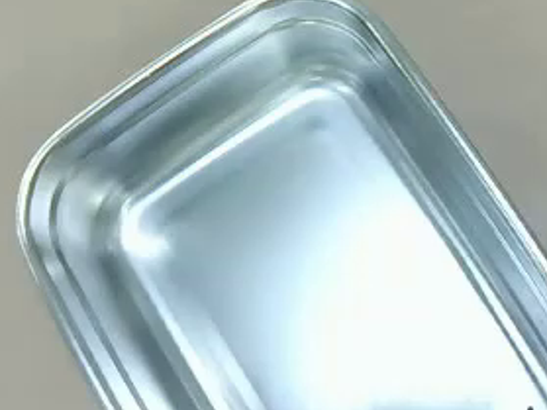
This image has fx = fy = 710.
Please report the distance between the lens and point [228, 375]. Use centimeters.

Around 24.7 centimeters.

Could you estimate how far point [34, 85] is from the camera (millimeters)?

About 283 millimeters from the camera.

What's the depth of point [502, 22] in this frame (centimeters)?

I'd estimate 25.1 centimeters.

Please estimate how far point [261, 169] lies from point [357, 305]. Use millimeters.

It's about 60 millimeters.

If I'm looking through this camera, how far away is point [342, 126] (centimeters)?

Looks like 25.4 centimeters.

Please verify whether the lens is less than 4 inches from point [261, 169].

No

